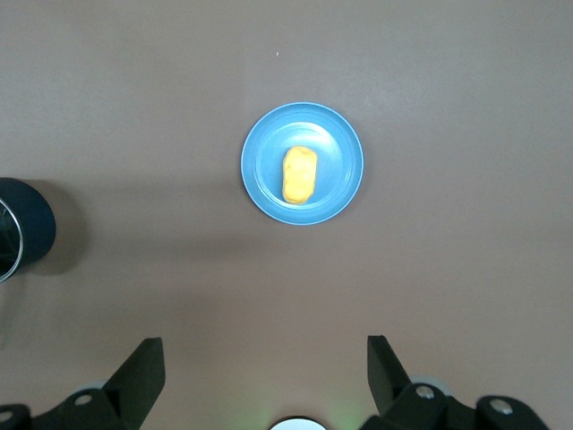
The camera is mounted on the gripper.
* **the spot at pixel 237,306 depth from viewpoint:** 0.643 m
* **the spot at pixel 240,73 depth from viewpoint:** 0.550 m
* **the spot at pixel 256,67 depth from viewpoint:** 0.547 m
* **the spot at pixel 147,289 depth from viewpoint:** 0.639 m
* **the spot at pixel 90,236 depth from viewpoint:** 0.618 m
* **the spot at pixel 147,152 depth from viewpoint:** 0.582 m
